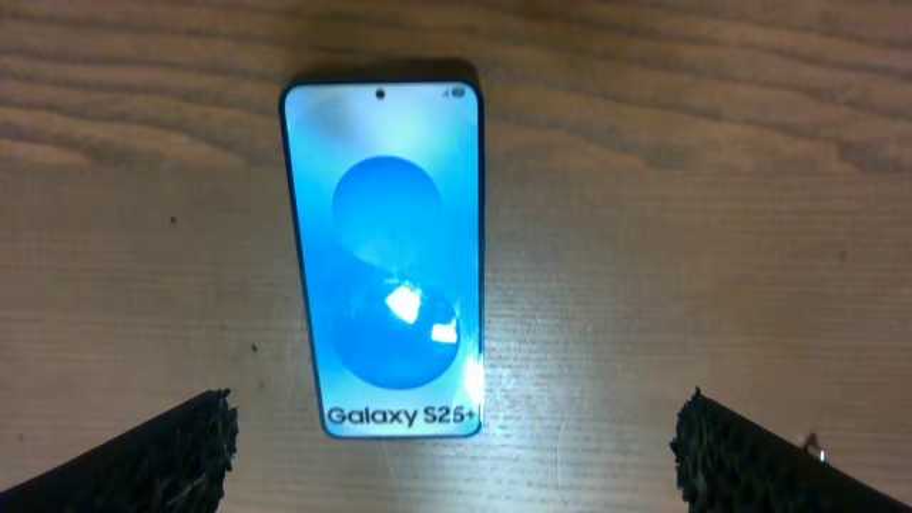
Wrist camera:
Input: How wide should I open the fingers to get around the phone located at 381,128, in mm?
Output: 73 mm
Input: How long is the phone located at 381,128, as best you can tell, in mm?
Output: 156 mm
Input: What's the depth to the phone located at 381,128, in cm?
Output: 17.0 cm
